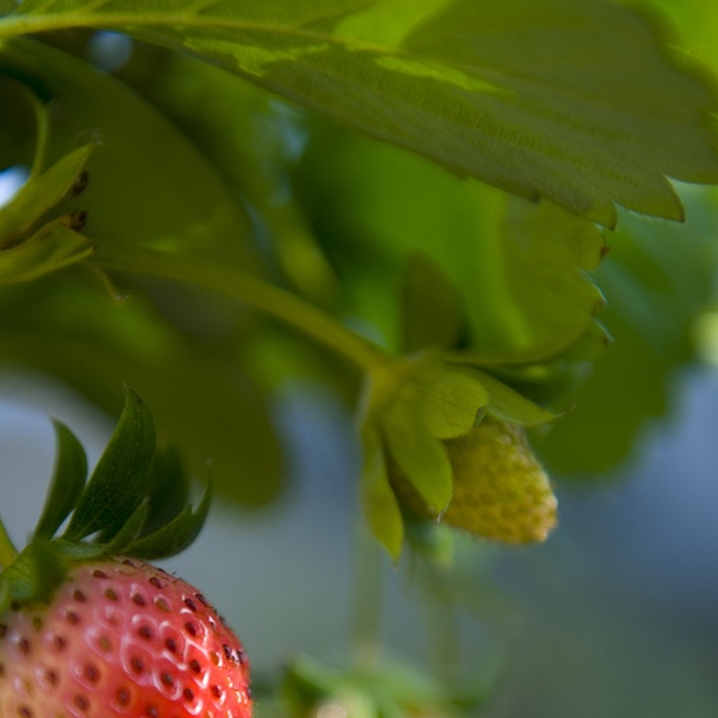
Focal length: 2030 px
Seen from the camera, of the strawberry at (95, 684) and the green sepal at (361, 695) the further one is the green sepal.
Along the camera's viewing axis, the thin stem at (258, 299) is 8 inches out.
